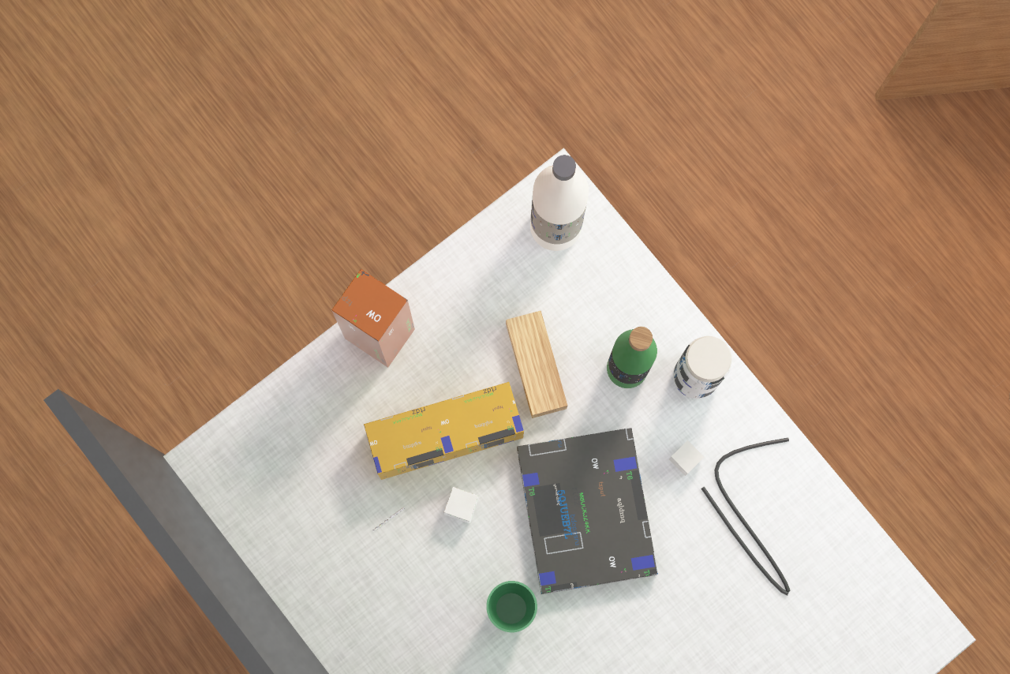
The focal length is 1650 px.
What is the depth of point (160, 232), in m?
3.380
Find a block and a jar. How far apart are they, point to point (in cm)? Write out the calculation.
Block: at (536, 364), depth ≈ 235.2 cm
Jar: at (702, 367), depth ≈ 223.6 cm
Offset in the image plane ≈ 22.2 cm
Depth offset = 235.2 − 223.6 = 11.6 cm
Straight-line distance = √(offset in the image plane² + depth offset²) = √(22.2² + 11.6²) = 25.0 cm
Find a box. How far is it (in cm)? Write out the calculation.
Pixel: (444, 431)
Edge pixels: (372, 452), (517, 409)
Apparent size = √((517 − 372)² + (452 − 409)²) = 151 px
True size ≈ 21.0 cm
Depth = focal length × true size / apparent size = 1650 × 21.0 / 151 = 229.5 cm
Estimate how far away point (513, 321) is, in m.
2.363
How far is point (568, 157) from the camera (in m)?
2.133
